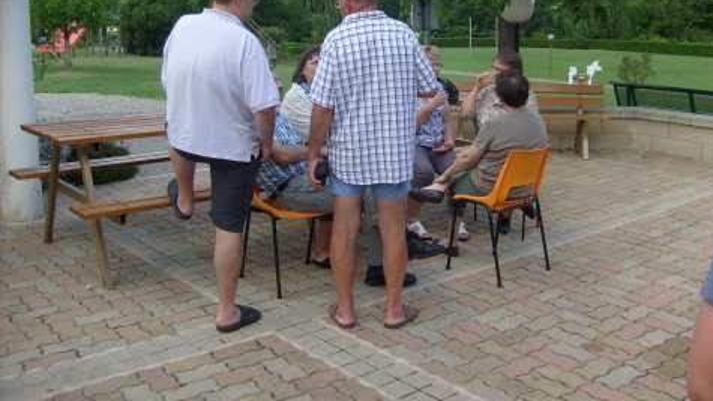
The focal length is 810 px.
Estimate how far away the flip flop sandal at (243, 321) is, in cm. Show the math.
Edges: (216, 329), (260, 311)
Real size ≈ 23.3 cm
Size in the image = √((260 - 216)² + (329 - 311)²) = 48 px
Distance from the camera = focal length · real size / size in the image = 810 · 23.3 / 48 = 393.2 cm
